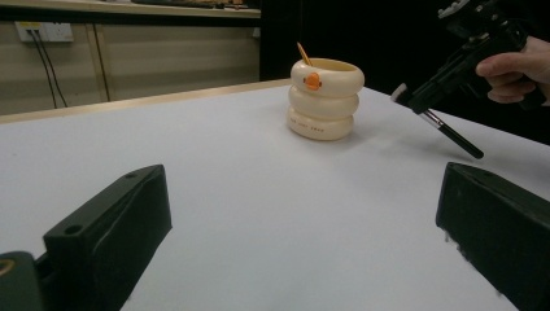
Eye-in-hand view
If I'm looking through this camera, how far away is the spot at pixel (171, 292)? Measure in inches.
7.2 inches
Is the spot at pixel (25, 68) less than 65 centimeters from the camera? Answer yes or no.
No
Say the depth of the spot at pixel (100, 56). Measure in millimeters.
1325 millimeters
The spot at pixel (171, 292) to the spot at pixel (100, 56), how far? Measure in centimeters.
148.3 centimeters
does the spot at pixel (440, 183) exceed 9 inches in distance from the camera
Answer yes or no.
Yes
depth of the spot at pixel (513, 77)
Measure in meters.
0.329 meters
